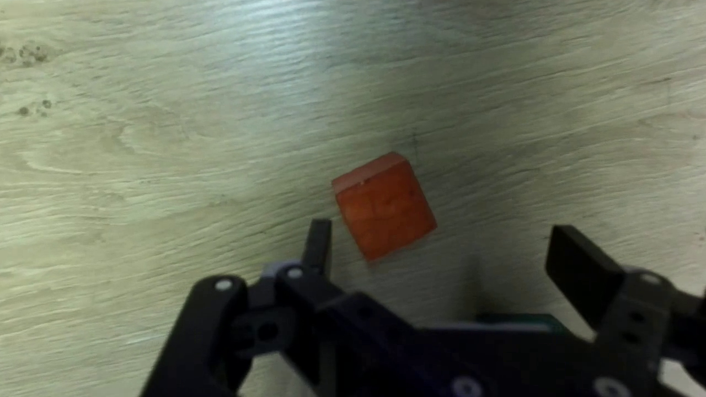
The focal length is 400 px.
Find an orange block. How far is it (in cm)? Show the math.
Position in the image: (388, 216)
Edge pixels: (345, 223), (420, 188)
Span in pixels = √((420 - 345)² + (223 - 188)²) = 83 px
Physical span ≈ 4.0 cm
Depth = focal length · physical span / span in pixels = 400 · 4.0 / 83 = 19.3 cm
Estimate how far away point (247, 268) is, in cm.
23.5
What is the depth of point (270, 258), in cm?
23.5
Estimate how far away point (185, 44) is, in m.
0.21
